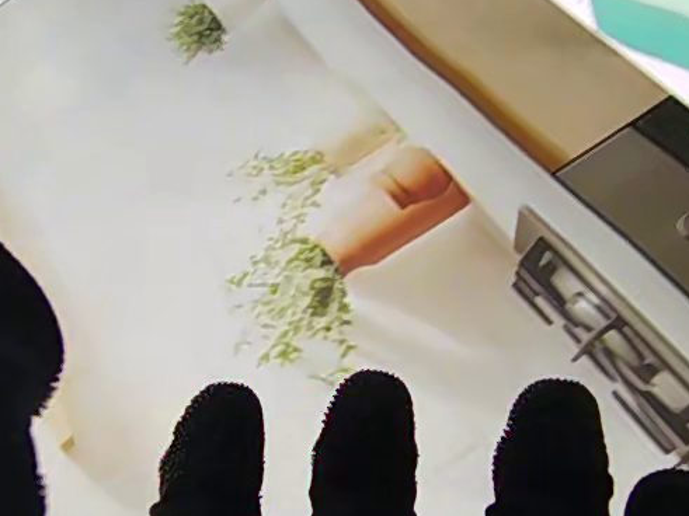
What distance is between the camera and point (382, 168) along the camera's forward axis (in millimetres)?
747

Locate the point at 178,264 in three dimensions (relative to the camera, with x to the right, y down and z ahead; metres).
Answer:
(-0.166, 0.008, 0.773)

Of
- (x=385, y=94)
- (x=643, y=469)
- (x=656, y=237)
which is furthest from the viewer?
(x=385, y=94)

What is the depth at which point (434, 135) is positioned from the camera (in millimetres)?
746

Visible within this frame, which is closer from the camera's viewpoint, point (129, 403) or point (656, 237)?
point (656, 237)

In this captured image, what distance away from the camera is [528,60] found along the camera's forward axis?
751 mm

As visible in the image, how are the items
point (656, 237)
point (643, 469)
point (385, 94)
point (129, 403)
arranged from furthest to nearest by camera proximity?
point (385, 94) → point (129, 403) → point (656, 237) → point (643, 469)

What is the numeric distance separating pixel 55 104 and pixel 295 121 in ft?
1.16

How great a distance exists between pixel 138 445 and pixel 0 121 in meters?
0.55

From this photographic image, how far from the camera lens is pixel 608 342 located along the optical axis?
0.57 m

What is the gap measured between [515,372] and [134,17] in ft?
2.31

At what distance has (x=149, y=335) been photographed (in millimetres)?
736

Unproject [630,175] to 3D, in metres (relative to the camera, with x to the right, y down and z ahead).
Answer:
(0.234, -0.065, 0.642)

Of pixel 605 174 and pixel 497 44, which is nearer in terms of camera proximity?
pixel 605 174

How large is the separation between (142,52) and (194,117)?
0.15 m

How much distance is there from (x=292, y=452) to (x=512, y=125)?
354 millimetres

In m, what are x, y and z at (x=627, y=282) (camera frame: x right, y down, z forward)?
(0.217, 0.020, 0.590)

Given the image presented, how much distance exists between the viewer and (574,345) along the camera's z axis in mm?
579

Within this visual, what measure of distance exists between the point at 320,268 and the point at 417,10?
0.31m

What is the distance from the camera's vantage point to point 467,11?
81.2cm

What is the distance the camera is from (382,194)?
28.72 inches

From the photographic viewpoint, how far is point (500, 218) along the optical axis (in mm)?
667

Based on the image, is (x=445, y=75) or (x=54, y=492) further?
(x=445, y=75)
